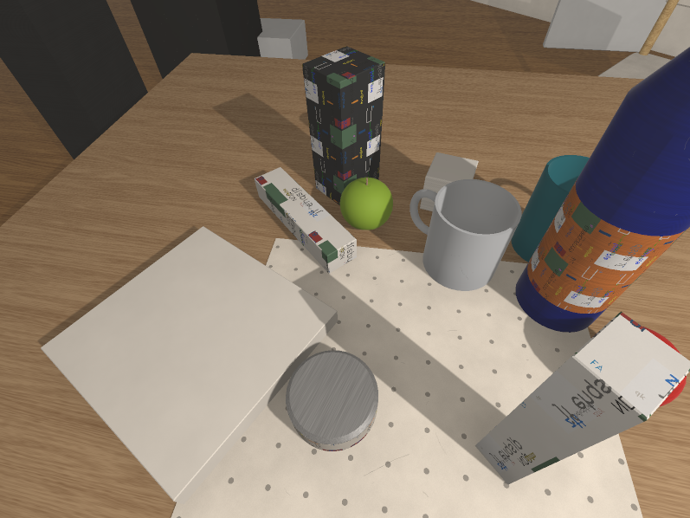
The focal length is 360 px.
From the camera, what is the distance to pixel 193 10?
1.691 meters

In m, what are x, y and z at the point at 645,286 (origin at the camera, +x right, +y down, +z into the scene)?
(0.359, 0.033, 0.434)

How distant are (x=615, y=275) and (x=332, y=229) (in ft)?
0.965

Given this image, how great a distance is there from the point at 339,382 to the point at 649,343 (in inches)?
9.07

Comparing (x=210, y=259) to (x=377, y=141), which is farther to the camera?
(x=377, y=141)

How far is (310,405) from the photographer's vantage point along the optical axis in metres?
0.322

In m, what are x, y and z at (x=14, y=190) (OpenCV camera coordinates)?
(-1.460, -0.304, 1.599)

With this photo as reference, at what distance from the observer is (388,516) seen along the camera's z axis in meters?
0.298

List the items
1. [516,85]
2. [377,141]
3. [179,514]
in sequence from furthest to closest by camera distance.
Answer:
[516,85]
[377,141]
[179,514]

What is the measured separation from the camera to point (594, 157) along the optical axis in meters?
0.290

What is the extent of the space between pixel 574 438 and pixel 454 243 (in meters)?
0.212

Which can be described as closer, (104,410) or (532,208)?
(104,410)

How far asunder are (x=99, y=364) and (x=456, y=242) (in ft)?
1.262

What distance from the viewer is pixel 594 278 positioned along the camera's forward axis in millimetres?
327

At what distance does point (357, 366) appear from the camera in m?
0.343

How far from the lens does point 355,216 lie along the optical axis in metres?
0.465

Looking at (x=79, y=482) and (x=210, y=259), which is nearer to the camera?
(x=79, y=482)

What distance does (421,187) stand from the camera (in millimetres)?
559

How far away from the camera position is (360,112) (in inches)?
17.21

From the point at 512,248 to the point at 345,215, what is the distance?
223 mm

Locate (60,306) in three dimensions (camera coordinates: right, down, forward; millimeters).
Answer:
(-345, 57, 439)

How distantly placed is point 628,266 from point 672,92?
0.140m

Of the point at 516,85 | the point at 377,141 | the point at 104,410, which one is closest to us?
the point at 104,410
